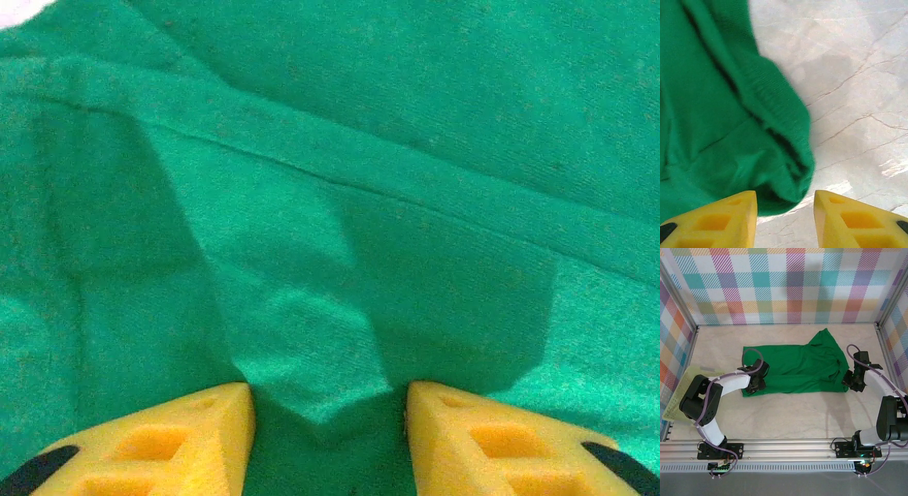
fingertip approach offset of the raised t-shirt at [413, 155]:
1.8 cm.
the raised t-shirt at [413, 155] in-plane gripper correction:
1.8 cm right, then 5.2 cm up.
